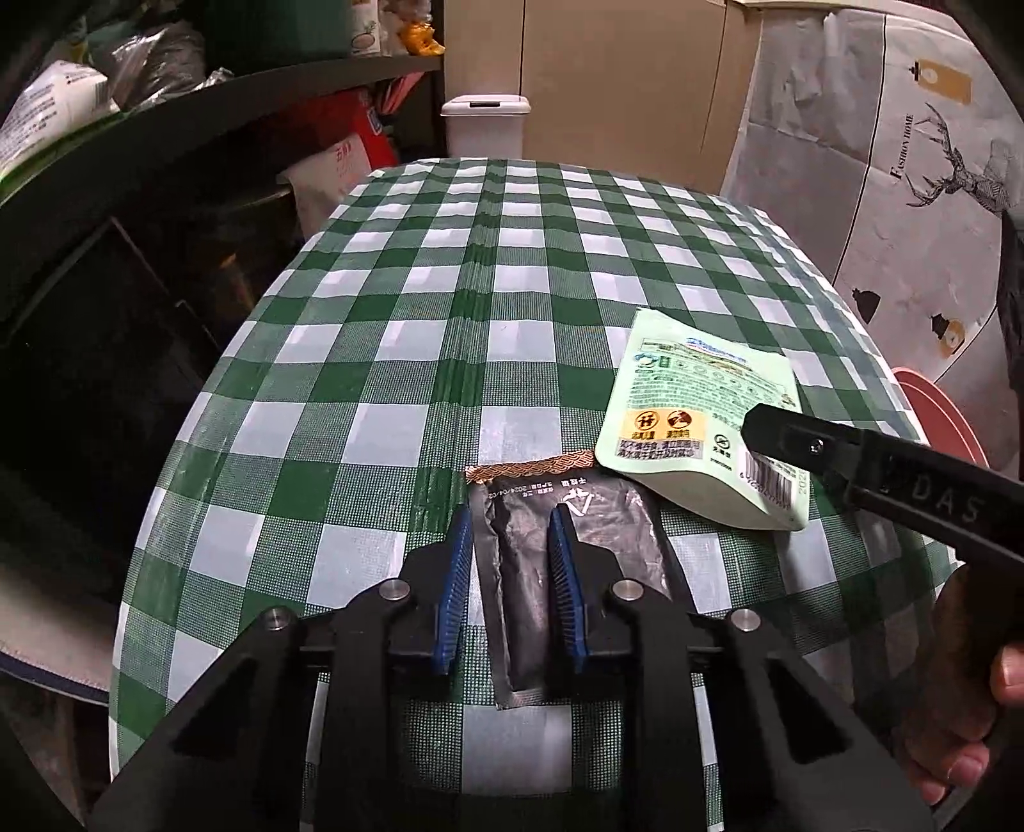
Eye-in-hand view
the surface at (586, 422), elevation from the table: 0 mm.
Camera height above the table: 129 mm.
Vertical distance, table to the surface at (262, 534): 0 mm.
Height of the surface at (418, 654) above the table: 52 mm.
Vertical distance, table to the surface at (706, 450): 24 mm.
